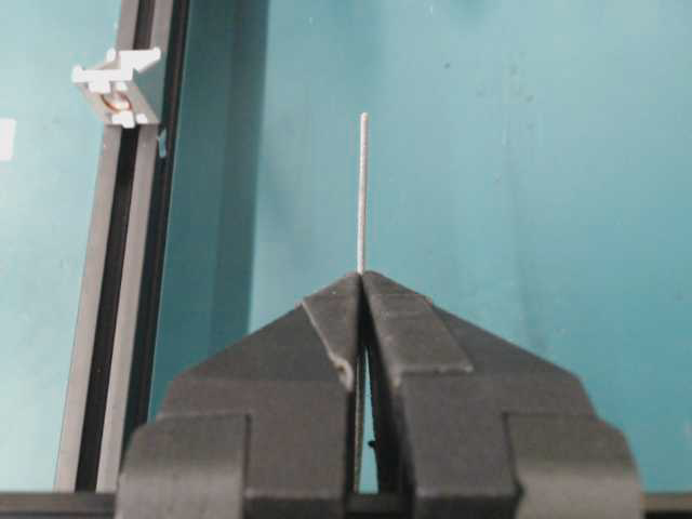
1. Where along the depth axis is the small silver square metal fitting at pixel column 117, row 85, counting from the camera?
About 0.218 meters.
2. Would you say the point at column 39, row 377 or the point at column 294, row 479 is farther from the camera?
The point at column 39, row 377.
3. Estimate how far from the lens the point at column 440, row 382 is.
About 0.092 meters.
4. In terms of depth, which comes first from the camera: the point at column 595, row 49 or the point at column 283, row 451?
The point at column 283, row 451.
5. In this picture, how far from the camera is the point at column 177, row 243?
About 0.266 meters.
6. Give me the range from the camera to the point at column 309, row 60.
About 0.288 meters.
